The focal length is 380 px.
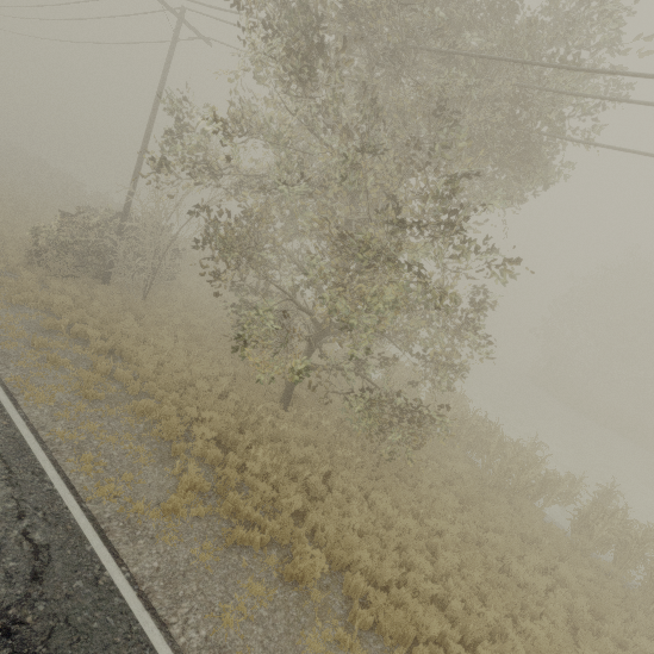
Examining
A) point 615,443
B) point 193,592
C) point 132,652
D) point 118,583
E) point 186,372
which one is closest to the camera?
point 132,652

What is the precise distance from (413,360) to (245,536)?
23.1 m

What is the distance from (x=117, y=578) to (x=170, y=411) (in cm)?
510

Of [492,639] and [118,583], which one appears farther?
[492,639]

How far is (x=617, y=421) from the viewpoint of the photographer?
31.0 meters

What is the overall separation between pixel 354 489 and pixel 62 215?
17.5 meters

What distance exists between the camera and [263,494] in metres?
9.00

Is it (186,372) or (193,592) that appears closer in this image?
(193,592)

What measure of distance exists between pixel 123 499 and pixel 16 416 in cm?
337

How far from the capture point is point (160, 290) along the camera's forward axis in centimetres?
2155

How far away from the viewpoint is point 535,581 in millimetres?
9353

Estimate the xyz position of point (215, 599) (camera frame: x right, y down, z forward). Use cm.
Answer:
(-196, 482, 662)

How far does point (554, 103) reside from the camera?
8774 millimetres

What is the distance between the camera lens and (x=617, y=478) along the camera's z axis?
21.4 metres

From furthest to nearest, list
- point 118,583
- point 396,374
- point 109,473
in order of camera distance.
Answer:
point 396,374 > point 109,473 > point 118,583

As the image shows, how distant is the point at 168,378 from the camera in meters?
12.4

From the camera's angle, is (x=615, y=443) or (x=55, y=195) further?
(x=55, y=195)

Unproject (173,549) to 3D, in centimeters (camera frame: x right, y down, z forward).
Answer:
(-292, 427, 726)

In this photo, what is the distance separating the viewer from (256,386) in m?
14.3

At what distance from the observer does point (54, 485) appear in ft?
24.8

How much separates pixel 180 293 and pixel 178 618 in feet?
56.3

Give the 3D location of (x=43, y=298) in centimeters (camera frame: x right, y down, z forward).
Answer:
(-1048, -101, 1480)
